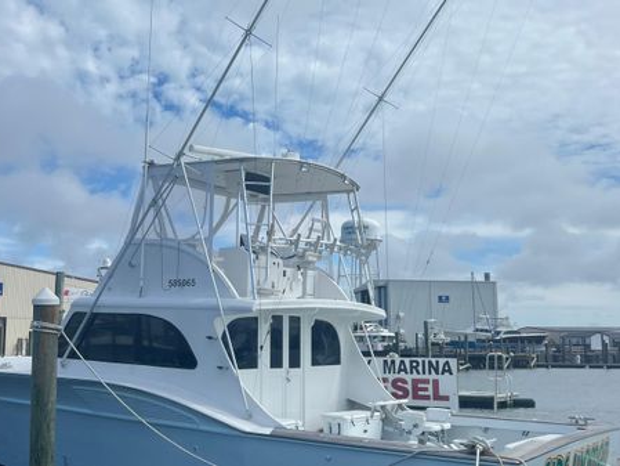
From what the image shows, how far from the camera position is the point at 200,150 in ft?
33.7

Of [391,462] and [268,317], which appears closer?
[391,462]

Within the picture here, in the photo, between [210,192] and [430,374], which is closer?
[210,192]

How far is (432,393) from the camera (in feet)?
42.2

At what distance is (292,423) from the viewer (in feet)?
29.9

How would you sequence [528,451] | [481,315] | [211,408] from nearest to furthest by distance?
[528,451] → [211,408] → [481,315]

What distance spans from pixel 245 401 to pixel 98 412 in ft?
7.06

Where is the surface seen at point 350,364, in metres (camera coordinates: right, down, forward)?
(0.57, 1.89, 11.43)

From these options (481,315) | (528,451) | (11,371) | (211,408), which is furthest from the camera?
(481,315)

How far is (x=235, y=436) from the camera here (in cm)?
879

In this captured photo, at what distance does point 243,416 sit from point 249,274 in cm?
183

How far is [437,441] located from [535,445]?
2.38m

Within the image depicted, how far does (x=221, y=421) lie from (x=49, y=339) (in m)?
2.28

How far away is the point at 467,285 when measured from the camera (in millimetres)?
72916

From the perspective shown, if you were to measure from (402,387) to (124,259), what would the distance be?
5109 mm

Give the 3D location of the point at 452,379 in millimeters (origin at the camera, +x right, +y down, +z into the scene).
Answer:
(2294, 2363, 12871)

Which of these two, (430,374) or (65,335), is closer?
(65,335)

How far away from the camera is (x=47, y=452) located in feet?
24.9

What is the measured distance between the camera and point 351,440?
823 centimetres

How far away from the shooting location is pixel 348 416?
9.95 meters

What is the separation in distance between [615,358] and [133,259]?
76.7 m

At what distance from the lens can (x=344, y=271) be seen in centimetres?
1144

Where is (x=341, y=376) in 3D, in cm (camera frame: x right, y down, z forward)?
(45, 204, 1128)
